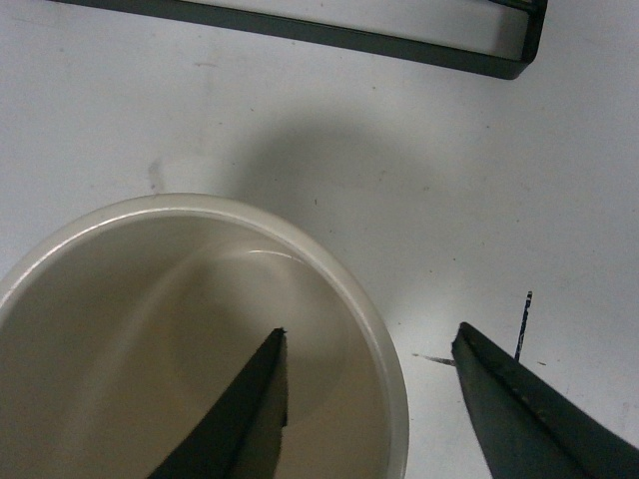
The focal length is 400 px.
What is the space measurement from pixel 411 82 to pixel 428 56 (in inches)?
0.47

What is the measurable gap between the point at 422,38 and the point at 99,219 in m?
0.144

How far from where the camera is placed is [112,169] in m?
0.174

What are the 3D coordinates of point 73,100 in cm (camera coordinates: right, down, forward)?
(-11.0, -6.5, 17.6)

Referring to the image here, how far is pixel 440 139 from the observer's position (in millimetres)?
167

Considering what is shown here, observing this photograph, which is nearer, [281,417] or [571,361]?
[281,417]

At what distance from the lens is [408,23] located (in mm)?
165

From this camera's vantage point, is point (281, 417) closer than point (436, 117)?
Yes

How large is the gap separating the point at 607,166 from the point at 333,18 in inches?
5.10

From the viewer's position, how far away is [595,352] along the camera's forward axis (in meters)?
0.160

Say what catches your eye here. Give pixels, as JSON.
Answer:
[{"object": "cup", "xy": [150, 330]}]

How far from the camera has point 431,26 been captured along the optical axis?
16.4cm

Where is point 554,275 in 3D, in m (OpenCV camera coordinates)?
(0.096, 0.013, 0.162)

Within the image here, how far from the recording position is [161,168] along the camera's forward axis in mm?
173

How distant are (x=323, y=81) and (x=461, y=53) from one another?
57 mm

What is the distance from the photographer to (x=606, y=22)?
0.547 feet

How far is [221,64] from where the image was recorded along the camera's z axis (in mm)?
174
